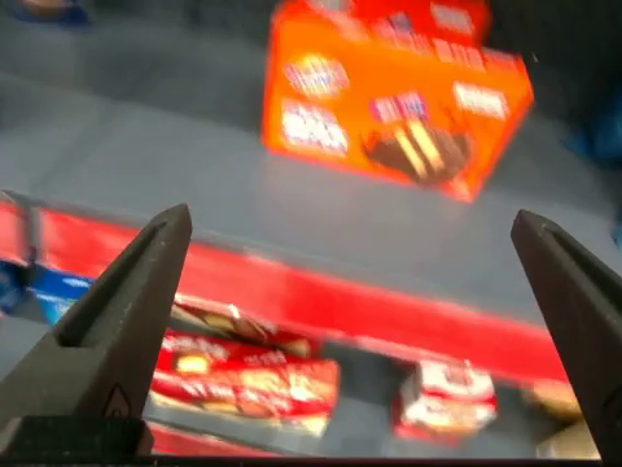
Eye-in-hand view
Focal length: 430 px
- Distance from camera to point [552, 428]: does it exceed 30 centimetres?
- Yes.
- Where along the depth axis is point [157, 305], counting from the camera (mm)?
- 99 millimetres.
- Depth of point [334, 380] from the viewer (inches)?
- 21.3 inches.
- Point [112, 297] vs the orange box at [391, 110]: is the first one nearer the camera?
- Yes.
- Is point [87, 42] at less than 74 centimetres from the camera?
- Yes.
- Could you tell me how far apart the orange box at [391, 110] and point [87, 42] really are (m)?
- 0.321 metres.
